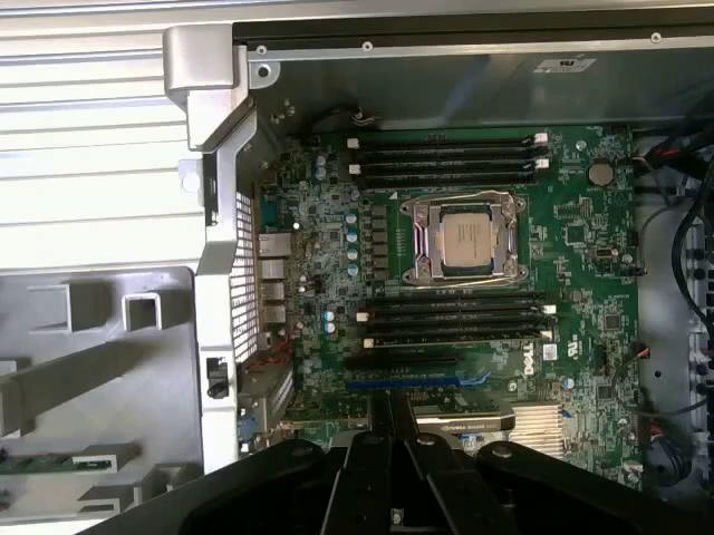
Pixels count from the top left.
**Question:** Compared with the spot at column 470, row 496, is the green motherboard located at column 557, row 212 closer to the camera? Write 1 for yes and 0 for no.
**Answer:** 0

**Question:** Compared with the spot at column 459, row 18, is the CPU socket located at column 466, row 239 closer to the camera? Write 1 for yes and 0 for no.
**Answer:** 0

**Question:** Find the depth of the grey fixture block located at column 99, row 367. (in centimeters)
**Answer:** Approximately 34.0 cm.

**Question:** Can you tell if the spot at column 268, row 259 is more than 10 cm away from the camera? Write 1 for yes and 0 for no.
**Answer:** 1

**Question:** How far does the spot at column 704, row 400 lie from the point of view of this shot? (in centimeters)
**Answer:** About 34.9 cm.

**Question:** The spot at column 36, row 312 is how far from the camera? (in centimeters)
**Answer:** 37.2 cm.

